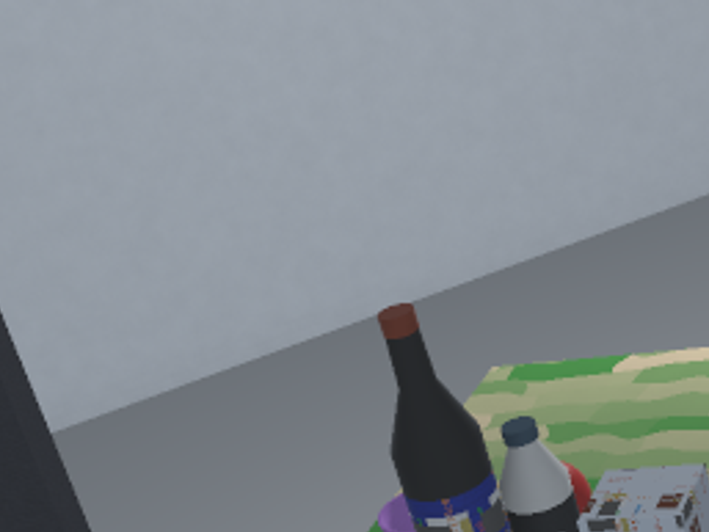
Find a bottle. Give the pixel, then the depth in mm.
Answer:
(453, 500), 1343 mm

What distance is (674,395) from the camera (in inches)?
68.69

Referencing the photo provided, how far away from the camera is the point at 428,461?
133.2cm

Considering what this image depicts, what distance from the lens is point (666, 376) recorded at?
70.65 inches

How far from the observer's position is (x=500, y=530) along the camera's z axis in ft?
4.491
